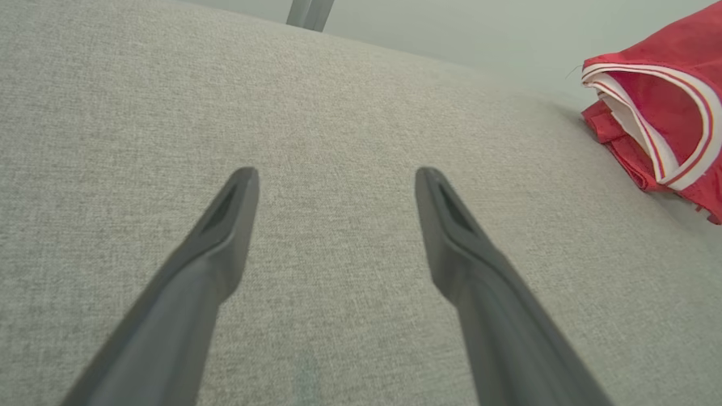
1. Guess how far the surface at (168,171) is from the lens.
17.5 centimetres
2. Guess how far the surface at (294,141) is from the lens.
22.6 centimetres
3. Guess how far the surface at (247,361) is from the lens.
14.1 centimetres
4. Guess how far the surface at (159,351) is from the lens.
6.1 centimetres
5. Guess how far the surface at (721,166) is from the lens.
38.1 centimetres
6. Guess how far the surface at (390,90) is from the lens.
32.8 centimetres
